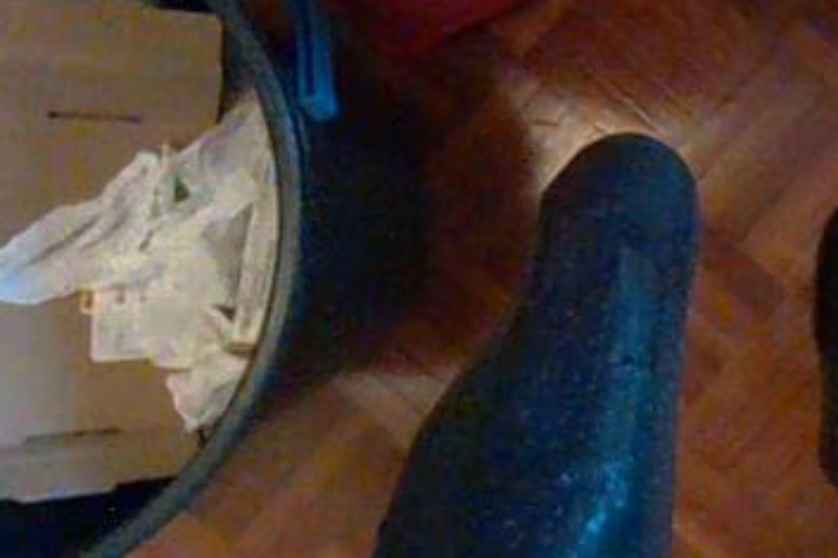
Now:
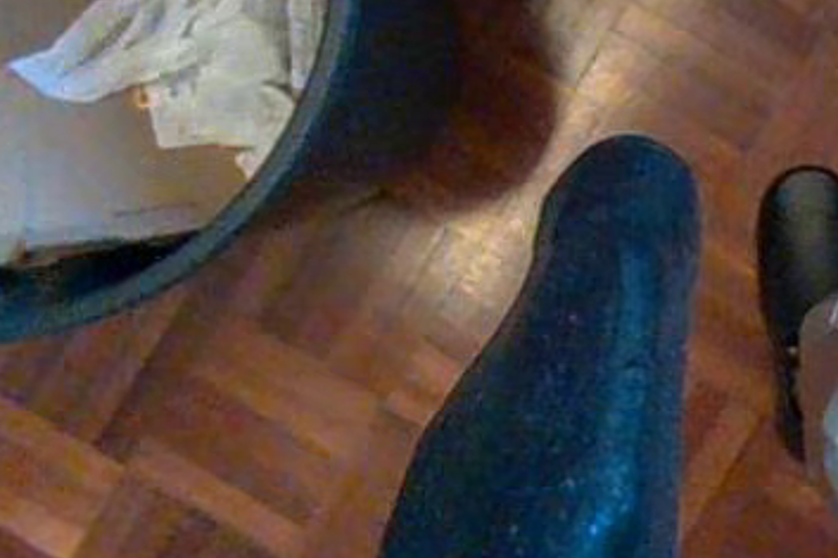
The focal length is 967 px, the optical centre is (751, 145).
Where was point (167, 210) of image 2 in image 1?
[90, 436]
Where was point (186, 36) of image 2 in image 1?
[143, 250]
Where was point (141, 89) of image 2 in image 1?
[88, 294]
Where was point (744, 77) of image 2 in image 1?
[703, 328]
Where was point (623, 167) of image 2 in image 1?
on the gripper
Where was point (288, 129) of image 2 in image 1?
[201, 457]
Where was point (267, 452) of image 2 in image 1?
out of view
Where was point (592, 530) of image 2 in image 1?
on the gripper
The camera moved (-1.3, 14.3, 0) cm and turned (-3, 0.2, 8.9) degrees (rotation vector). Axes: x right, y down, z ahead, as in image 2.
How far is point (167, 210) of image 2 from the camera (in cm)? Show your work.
Same point in image 1: (90, 436)
Lens distortion: small
Corrected for the turn = (90, 436) rotated by (3, -0.2, -8.9) degrees = (145, 479)
Parallax in y = 479 - 210 = 269 px
Pixels from centre = 479 - 145 = 334 px
Depth = (focal length · move down - pixels from centre · move ahead) / parallax = (967 · 14.3 - 334 · 0) / 269 = (13828.1 - 0) / 269 = 13828.1 / 269 = 51.4 cm
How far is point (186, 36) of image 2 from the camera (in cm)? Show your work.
Same point in image 1: (143, 250)
Lens distortion: small
Corrected for the turn = (143, 250) rotated by (3, -0.2, -8.9) degrees = (162, 292)
Parallax in y = 292 - 36 = 256 px
Pixels from centre = 292 - 145 = 147 px
Depth = (focal length · move down - pixels from centre · move ahead) / parallax = (967 · 14.3 - 147 · 0) / 256 = (13828.1 - 0) / 256 = 13828.1 / 256 = 54.0 cm
